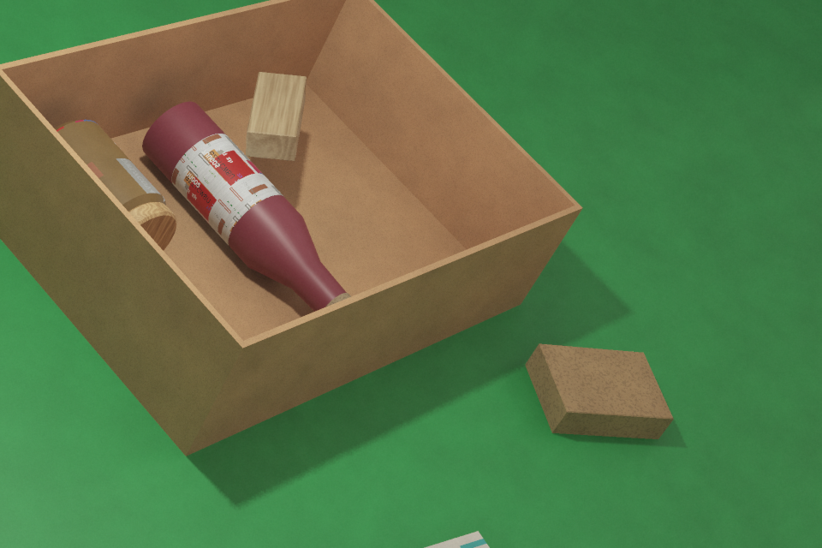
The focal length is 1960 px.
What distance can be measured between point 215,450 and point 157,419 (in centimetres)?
4.8

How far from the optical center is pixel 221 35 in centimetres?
164.2

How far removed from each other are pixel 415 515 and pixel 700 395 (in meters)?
0.360

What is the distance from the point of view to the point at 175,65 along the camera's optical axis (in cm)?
162.7

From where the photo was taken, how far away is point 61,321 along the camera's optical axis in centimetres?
147.3

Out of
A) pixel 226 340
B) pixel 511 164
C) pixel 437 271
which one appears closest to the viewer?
pixel 226 340

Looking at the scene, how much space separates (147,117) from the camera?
5.437ft

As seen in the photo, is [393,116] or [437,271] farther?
[393,116]

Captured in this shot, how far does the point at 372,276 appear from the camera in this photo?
5.424 ft

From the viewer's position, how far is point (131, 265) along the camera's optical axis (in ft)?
4.631

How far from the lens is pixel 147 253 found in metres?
1.396

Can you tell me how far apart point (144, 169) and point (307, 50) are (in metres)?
0.219

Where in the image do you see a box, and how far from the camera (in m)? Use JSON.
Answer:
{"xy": [598, 392], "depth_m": 1.627}

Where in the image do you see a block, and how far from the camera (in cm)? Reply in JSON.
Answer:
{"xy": [276, 116], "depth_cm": 161.7}

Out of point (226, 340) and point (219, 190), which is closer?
point (226, 340)

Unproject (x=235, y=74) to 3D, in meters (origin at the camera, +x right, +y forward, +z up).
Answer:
(-0.152, 1.707, 0.174)

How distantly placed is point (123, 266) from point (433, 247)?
1.229 ft

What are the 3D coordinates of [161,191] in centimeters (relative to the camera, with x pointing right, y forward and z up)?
(-20.6, 161.9, 6.8)

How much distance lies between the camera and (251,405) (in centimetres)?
144.6
